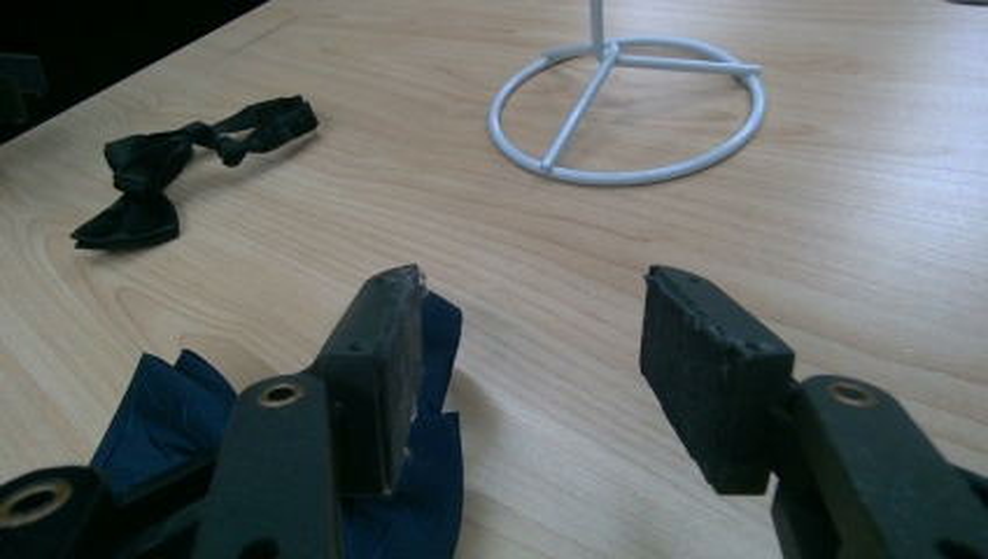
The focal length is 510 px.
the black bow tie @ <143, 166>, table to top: 3 cm.
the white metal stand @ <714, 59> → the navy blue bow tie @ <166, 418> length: 30 cm.
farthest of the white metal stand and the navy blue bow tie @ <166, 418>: The white metal stand.
